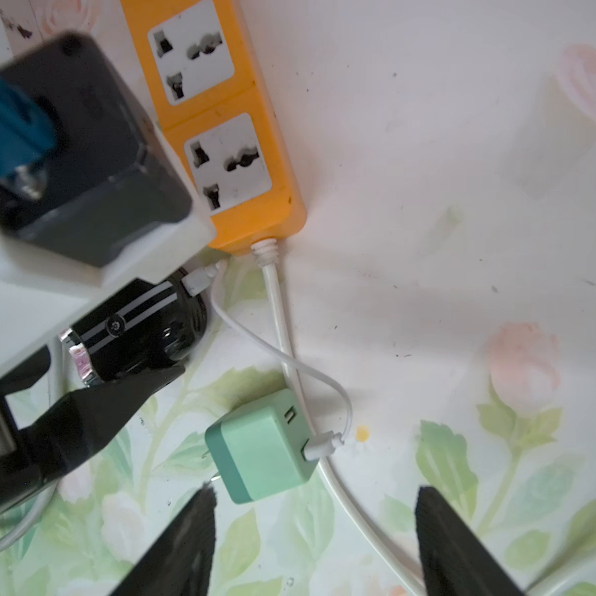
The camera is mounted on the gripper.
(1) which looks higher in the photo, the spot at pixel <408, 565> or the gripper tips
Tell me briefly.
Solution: In the photo, the gripper tips appear higher than the spot at pixel <408, 565>.
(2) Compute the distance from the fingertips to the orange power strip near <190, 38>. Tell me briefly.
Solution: My estimate: 18.2 cm.
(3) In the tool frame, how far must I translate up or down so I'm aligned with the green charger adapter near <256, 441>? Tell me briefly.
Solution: You'd move 3.6 cm down.
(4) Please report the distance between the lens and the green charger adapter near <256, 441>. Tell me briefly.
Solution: Looks like 16.1 cm.
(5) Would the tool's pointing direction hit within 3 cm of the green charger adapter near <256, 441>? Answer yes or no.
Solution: No.
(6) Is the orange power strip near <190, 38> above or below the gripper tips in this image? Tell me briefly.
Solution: The orange power strip near <190, 38> appears above the gripper tips in the image.
